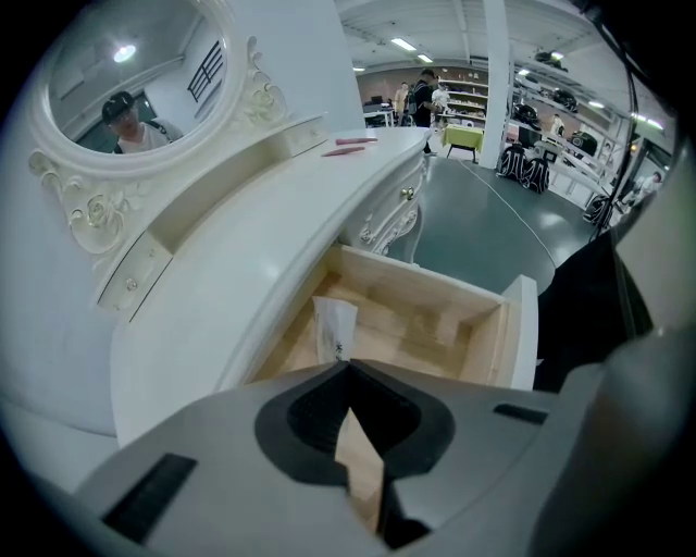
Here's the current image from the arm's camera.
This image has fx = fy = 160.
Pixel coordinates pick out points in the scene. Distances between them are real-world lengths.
Length of the straight line joining the spot at pixel [405, 332] and the spot at pixel [302, 339]? Tell me briefly. Estimated: 15.1 cm.
Which one is deeper in the image, the spot at pixel [241, 262] or the spot at pixel [302, 339]? Tell me briefly. The spot at pixel [302, 339], by depth.
Distance from camera to the spot at pixel [479, 370]: does it exceed 7 cm? (Y/N) Y
What is the depth value of the spot at pixel [452, 357]? Answer in a sentence. That's 18.1 cm.
please estimate depth for the spot at pixel [191, 291]
Tell me briefly. Approximately 16.0 cm.
